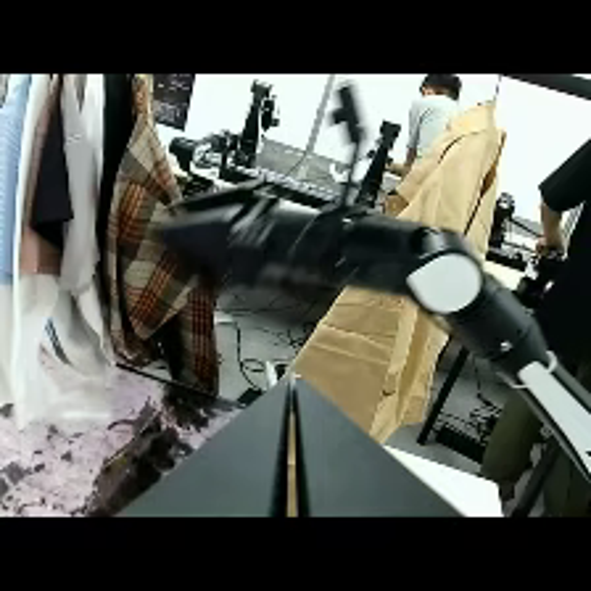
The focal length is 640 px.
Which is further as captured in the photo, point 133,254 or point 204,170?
point 204,170

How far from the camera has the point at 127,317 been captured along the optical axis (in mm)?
1009

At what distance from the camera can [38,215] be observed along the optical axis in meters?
0.818

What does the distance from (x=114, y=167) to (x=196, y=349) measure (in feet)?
1.260

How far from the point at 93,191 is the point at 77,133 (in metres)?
0.080

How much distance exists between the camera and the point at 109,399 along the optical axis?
1090 mm

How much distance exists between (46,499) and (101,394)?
0.820ft

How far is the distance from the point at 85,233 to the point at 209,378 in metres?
0.456

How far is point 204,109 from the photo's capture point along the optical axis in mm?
3550

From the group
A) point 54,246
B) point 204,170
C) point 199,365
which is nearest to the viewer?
point 54,246

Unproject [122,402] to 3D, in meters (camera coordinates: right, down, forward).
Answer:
(-0.265, 0.168, 1.097)

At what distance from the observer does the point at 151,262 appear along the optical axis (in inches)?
37.21

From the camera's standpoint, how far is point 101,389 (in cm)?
109.3

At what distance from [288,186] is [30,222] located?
216.9 centimetres

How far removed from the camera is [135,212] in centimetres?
91.7

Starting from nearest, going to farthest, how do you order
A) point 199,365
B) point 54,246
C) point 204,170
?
point 54,246 < point 199,365 < point 204,170

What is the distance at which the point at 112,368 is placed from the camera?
1117 millimetres

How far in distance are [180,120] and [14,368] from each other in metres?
2.864

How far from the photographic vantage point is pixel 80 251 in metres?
0.895

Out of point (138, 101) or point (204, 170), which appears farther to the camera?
point (204, 170)

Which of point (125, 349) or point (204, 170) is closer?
point (125, 349)

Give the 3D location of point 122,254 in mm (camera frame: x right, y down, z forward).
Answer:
(-227, -76, 940)

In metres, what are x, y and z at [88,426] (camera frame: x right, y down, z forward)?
(-0.302, 0.195, 1.022)
